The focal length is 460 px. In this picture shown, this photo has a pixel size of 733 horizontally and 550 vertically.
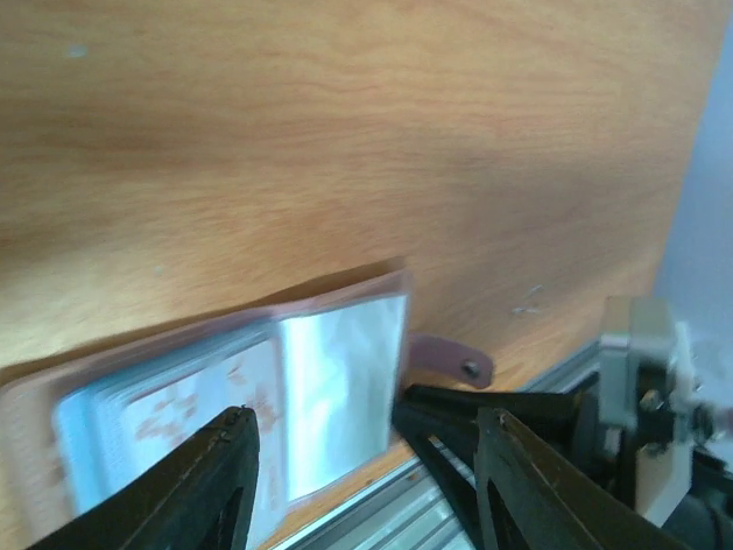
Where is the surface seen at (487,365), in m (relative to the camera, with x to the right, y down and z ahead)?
(0.058, 0.043, 0.219)

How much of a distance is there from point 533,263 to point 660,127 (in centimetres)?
24.2

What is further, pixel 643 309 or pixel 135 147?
pixel 643 309

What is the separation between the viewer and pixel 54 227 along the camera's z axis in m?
0.12

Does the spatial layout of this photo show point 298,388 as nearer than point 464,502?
Yes

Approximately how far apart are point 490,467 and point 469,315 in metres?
0.20

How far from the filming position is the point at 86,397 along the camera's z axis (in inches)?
4.88

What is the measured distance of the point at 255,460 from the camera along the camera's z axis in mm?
97

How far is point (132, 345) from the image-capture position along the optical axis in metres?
0.14

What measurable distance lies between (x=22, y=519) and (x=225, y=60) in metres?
0.15

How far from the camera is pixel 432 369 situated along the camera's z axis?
0.770 ft

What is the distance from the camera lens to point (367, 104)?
0.584ft

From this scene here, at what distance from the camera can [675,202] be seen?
0.56 metres

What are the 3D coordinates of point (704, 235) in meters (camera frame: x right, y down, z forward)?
(0.433, -0.050, 0.582)

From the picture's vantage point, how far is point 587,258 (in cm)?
39.5

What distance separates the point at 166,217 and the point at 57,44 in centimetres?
4.9

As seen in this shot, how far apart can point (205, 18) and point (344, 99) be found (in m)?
0.06

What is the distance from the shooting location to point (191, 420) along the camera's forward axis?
0.463ft

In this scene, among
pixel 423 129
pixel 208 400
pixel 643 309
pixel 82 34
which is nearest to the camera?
pixel 82 34

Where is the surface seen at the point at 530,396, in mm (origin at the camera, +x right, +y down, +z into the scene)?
(79, 58, 218)

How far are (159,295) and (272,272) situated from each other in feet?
0.14

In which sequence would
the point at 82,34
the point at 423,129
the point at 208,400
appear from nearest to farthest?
the point at 82,34
the point at 208,400
the point at 423,129

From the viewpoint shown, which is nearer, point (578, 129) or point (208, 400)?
point (208, 400)
